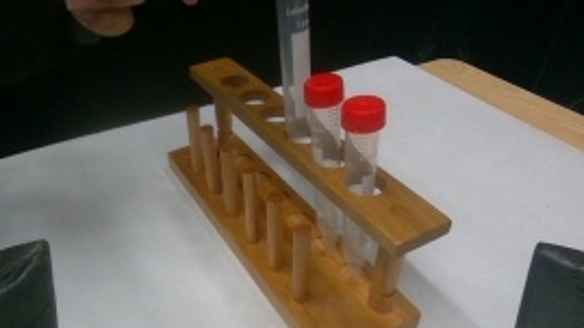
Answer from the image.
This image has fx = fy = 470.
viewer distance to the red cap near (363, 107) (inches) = 8.7
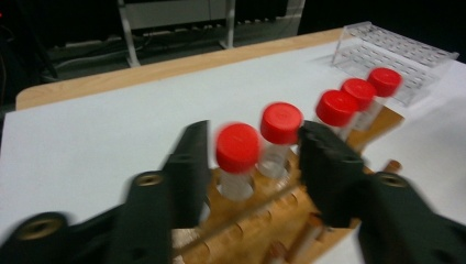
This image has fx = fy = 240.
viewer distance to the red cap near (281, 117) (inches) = 4.6
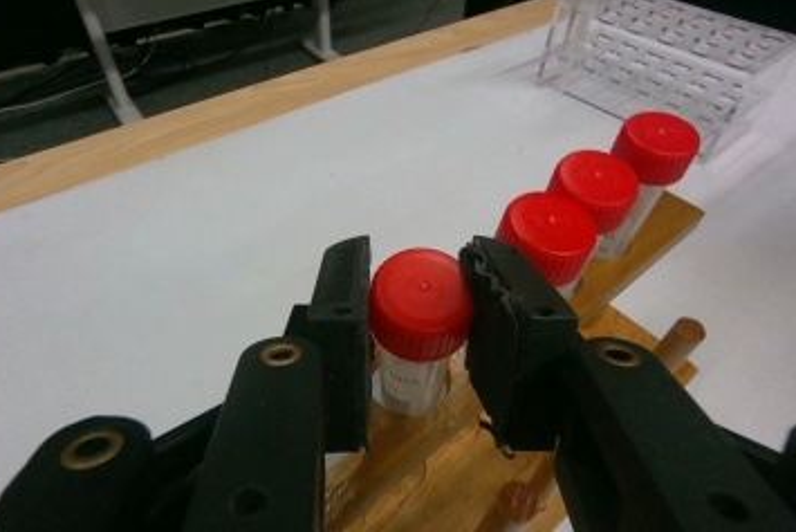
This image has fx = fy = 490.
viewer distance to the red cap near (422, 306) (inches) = 3.2
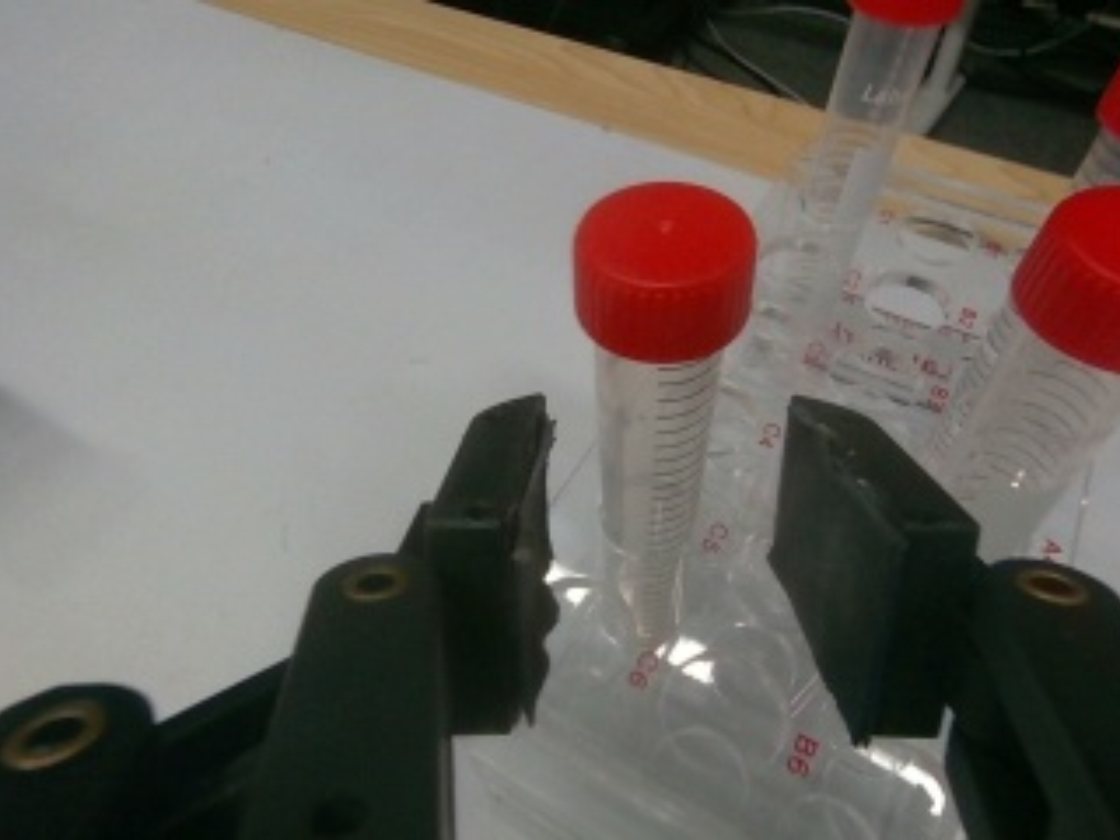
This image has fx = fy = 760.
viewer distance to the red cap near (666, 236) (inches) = 3.3
